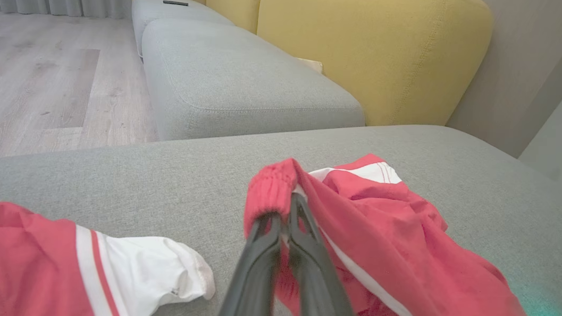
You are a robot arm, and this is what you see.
### Is it the point at (x=108, y=295) or the point at (x=343, y=148) that's closer to the camera?
point at (x=108, y=295)

### Is the point at (x=295, y=141) at less than 20 cm from the camera? Return a boolean.
false

### Can you tell how far the point at (x=84, y=36) is from the camera? [centimetres] Round it. Digits only.
218

### Quick check: how far is the point at (x=343, y=148) from the point at (x=19, y=0)? [centimetres] Round it. Digits only.
379

### closest to cam between the point at (x=19, y=0) and the point at (x=41, y=305)?
point at (x=41, y=305)

